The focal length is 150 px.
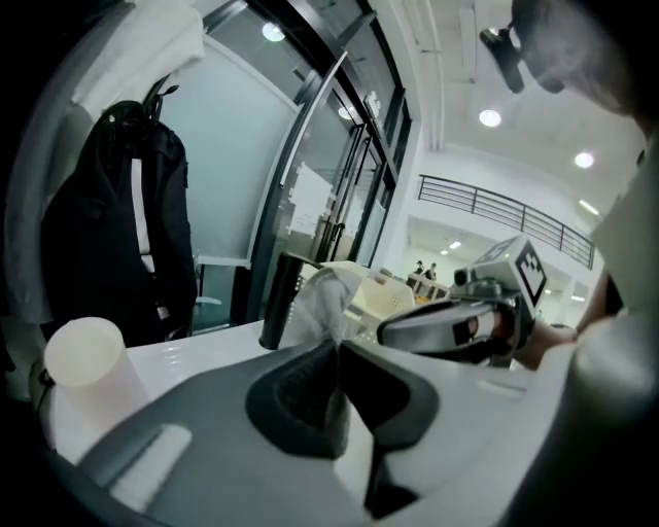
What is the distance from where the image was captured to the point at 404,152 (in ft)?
9.867

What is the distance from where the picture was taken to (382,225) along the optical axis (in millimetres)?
3250

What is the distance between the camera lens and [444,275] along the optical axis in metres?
4.005

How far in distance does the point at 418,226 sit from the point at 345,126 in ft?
12.234

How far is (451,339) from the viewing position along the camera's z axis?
10.2 centimetres

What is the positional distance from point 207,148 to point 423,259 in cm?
505.2

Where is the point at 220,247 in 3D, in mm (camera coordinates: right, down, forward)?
(-729, -101, 868)

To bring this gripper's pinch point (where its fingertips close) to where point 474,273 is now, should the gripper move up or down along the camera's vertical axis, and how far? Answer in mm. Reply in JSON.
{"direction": "up", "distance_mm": 42}

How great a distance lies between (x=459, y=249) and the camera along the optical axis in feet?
12.557

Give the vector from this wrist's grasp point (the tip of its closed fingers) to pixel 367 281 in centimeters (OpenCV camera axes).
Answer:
(11.7, 1.7, 46.9)

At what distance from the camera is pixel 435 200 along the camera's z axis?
12.169 ft

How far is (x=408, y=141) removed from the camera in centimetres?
295.6

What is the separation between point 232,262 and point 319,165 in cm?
111.0

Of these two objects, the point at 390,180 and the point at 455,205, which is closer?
the point at 390,180

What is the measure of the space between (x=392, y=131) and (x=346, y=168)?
6.673 ft

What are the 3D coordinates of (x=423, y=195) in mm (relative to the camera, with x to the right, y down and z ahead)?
(2528, -1930, 3826)

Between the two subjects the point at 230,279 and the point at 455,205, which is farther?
the point at 455,205

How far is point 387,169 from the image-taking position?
2560 millimetres

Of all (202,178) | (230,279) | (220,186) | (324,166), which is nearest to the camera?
(202,178)

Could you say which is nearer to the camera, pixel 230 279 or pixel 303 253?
pixel 230 279

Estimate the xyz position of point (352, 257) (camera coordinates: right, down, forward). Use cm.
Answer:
(30.1, -8.7, 250.1)

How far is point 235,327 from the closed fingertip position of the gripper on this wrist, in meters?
0.257

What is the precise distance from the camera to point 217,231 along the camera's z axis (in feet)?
2.683

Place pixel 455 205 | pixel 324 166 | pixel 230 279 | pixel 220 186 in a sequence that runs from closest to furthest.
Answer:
pixel 220 186, pixel 230 279, pixel 324 166, pixel 455 205

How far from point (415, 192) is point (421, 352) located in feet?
15.355

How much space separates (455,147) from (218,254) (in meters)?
6.094

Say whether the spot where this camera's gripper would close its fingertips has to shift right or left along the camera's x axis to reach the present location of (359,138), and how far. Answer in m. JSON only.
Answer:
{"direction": "right", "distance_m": 0.291}
